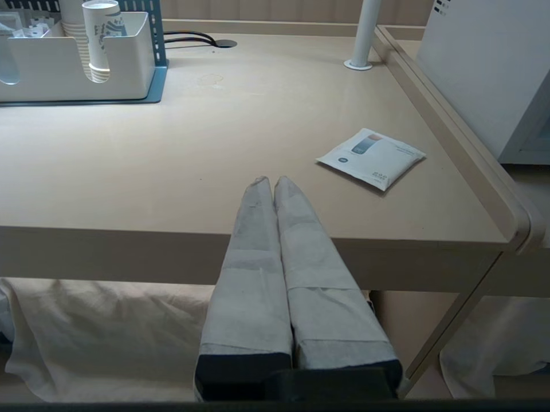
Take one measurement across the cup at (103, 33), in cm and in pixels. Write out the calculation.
Actual size ≈ 5.7 cm
Endpoints: (87, 36), (125, 30)
Size in the image = √((125 − 87)² + (36 − 30)²) = 38 px
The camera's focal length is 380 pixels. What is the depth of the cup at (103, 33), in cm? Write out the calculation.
Distance = focal length × actual size / size in the image = 380 × 5.7 / 38 = 57.0 cm
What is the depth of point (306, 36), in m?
0.915
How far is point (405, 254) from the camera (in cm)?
42.0
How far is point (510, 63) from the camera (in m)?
0.468
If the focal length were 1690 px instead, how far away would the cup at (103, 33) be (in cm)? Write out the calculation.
Distance = focal length × actual size / size in the image = 1690 × 5.7 / 38 = 253.5 cm
